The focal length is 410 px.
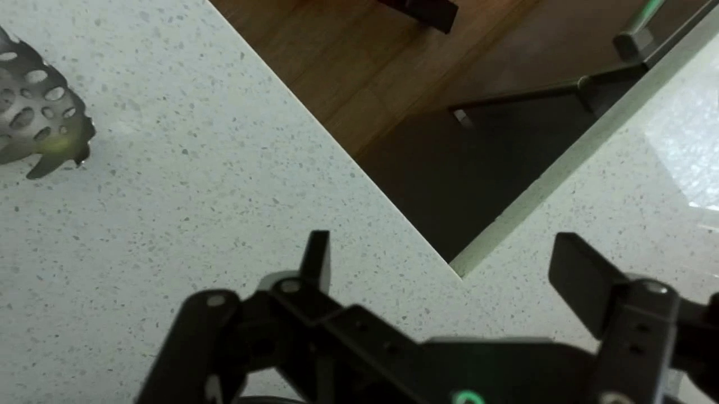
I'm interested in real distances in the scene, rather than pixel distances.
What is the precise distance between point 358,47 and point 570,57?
711 millimetres

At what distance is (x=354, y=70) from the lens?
118.2 centimetres

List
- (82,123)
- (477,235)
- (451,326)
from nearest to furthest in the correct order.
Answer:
(82,123)
(451,326)
(477,235)

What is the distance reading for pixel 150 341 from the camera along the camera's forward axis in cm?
27.8

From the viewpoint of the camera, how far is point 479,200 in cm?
41.5

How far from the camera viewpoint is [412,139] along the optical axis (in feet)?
2.80

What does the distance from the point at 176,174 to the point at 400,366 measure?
231 millimetres

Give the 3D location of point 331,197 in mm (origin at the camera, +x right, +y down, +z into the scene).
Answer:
(-22, -4, 288)

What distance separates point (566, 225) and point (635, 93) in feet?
0.44

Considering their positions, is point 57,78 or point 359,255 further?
point 359,255

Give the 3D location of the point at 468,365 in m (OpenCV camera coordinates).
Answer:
(0.022, 0.033, 0.085)

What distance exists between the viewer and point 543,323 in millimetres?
338

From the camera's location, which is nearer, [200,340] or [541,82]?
[200,340]

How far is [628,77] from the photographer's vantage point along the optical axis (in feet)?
1.31

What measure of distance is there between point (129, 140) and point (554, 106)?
43.1 cm

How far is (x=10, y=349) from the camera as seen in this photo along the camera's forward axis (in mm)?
261

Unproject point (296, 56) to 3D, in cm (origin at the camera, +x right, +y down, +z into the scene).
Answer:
(-18.4, -41.1, 115.2)

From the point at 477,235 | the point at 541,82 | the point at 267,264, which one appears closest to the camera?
the point at 267,264

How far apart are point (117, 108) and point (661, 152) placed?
40.1cm

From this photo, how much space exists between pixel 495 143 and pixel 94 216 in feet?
1.39

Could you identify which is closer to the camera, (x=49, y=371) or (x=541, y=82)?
(x=49, y=371)

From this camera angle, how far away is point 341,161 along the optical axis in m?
0.29

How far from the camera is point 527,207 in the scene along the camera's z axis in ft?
1.08
